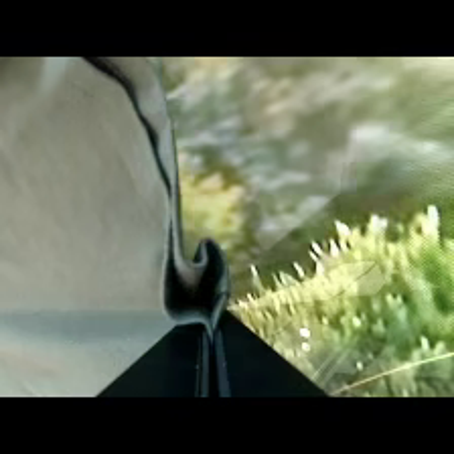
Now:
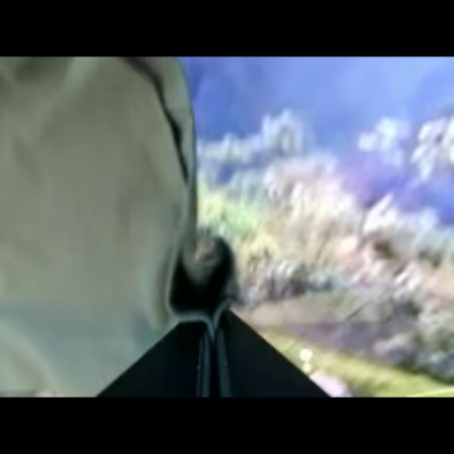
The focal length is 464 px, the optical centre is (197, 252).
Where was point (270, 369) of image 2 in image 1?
on the gripper
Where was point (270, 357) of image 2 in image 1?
on the gripper
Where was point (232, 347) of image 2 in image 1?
on the gripper
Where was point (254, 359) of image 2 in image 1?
on the gripper
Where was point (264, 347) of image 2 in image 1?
on the gripper
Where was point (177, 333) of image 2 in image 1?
on the gripper
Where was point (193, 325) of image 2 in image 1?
on the gripper
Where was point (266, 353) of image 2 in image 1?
on the gripper
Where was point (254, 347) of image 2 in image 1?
on the gripper
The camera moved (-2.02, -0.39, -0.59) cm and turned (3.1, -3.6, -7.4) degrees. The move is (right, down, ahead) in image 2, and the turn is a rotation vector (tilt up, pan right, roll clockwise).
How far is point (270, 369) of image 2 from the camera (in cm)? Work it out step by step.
In image 1: it moves with the camera, so can't triangulate
Estimated depth ≈ 11.4 cm
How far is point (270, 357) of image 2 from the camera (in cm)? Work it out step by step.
In image 1: it moves with the camera, so can't triangulate
Estimated depth ≈ 12.2 cm
